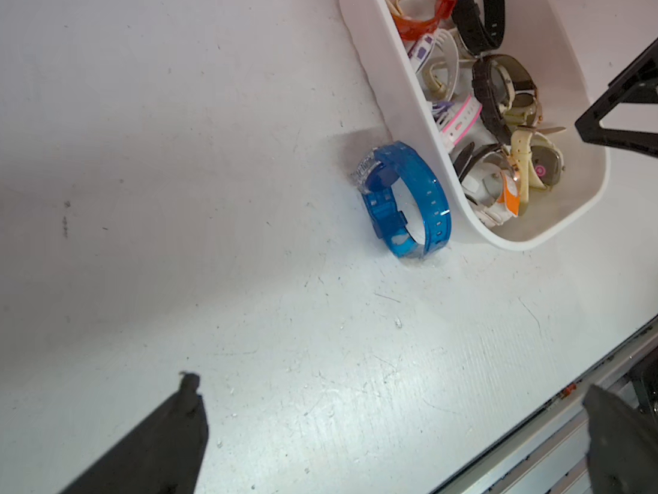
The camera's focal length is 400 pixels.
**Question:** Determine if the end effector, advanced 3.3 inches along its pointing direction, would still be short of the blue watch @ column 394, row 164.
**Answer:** Yes

